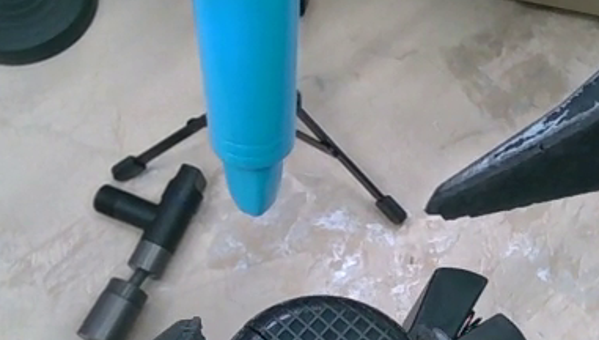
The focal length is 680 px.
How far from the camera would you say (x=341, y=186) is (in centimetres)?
47.2

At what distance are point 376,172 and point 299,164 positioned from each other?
55 millimetres

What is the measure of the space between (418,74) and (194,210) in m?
0.196

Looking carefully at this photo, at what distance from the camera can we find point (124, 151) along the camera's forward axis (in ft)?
1.597

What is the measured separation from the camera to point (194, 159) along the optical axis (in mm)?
482

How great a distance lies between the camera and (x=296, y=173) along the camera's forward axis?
477 millimetres

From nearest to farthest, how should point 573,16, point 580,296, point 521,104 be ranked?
1. point 580,296
2. point 521,104
3. point 573,16

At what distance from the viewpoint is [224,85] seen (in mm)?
225

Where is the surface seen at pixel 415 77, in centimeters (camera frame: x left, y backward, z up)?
(-8.8, -50.9, 6.8)

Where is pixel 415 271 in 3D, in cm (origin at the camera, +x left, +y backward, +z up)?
(-7.9, -44.5, -6.8)

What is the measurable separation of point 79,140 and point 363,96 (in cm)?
20.5

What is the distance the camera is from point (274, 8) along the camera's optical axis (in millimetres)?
206

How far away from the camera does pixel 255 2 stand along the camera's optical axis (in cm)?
20.2

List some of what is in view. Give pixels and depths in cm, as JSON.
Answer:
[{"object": "loose black adapter", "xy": [143, 246], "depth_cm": 43.2}]

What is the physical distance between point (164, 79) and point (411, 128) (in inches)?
7.25

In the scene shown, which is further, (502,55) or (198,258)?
(502,55)

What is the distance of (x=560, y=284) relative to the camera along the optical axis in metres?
0.439

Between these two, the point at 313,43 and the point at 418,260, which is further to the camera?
the point at 313,43
